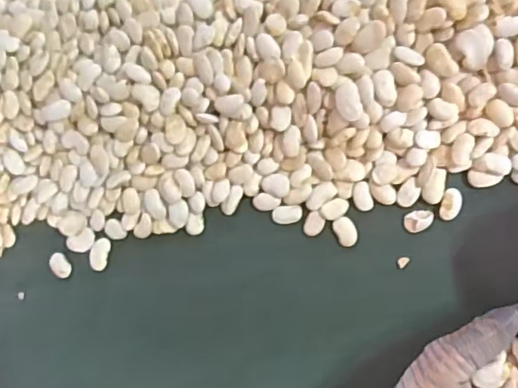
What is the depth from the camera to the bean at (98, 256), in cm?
45.8
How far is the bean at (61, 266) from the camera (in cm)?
46.3
